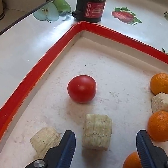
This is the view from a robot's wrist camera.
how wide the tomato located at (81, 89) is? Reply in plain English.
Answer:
A gripper closing on the tomato located at (81, 89) needs an opening of about 3 cm.
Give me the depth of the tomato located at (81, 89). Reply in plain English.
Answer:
The estimated depth of the tomato located at (81, 89) from the camera is 16 cm.
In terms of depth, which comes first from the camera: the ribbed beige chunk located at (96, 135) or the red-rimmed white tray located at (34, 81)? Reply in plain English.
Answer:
Out of the ribbed beige chunk located at (96, 135) and the red-rimmed white tray located at (34, 81), closest to the camera is the ribbed beige chunk.
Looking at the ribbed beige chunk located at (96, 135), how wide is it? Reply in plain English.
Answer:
The real-world width of the ribbed beige chunk located at (96, 135) is close to 3 cm.
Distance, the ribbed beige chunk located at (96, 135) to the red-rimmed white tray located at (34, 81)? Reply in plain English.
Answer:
The Euclidean distance from the ribbed beige chunk located at (96, 135) to the red-rimmed white tray located at (34, 81) measures 9 cm.
